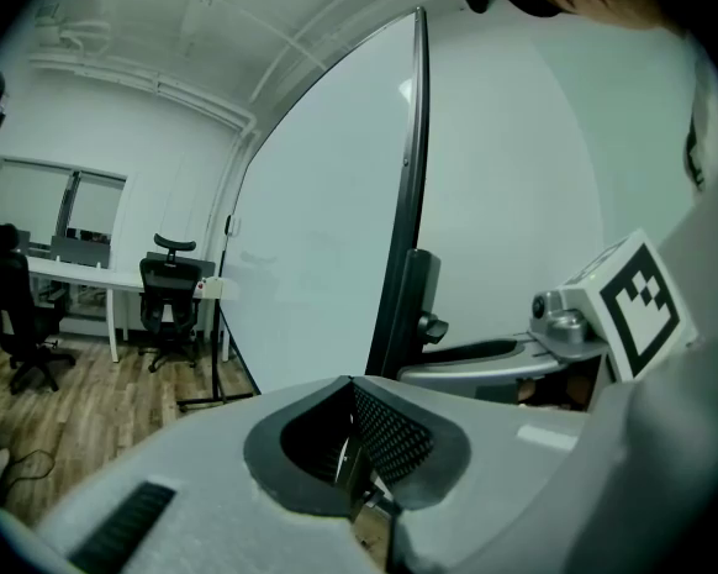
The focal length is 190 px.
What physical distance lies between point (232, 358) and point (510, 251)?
8.139ft

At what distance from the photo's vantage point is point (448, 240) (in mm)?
652

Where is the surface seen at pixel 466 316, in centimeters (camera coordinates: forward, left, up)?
(58.7, -37.0, -10.1)

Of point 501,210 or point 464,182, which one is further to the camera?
point 464,182

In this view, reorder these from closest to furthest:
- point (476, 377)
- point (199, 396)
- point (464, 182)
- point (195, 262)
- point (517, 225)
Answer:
point (476, 377) < point (517, 225) < point (464, 182) < point (199, 396) < point (195, 262)

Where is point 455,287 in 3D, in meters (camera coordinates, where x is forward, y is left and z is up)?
(0.621, -0.343, 0.000)

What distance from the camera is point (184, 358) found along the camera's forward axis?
142.9 centimetres

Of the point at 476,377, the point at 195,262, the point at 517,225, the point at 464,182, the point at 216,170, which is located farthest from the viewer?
the point at 216,170

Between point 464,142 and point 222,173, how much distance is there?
8.975ft

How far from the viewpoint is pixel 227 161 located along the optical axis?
1905mm

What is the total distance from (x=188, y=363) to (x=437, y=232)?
7.752ft

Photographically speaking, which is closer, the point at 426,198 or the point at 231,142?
the point at 426,198

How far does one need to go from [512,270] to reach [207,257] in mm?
2791

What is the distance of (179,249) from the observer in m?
1.095

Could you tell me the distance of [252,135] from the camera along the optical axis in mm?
2029

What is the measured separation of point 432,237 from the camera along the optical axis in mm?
692

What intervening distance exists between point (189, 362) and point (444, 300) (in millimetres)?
2286

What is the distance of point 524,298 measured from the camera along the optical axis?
47.8 centimetres

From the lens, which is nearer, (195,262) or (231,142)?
(195,262)

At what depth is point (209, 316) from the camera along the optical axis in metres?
1.969

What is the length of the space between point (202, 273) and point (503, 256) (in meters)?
2.422

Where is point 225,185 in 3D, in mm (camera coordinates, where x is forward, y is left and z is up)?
(1935, 1741, 1338)

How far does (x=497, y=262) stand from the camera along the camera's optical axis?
54.0 centimetres
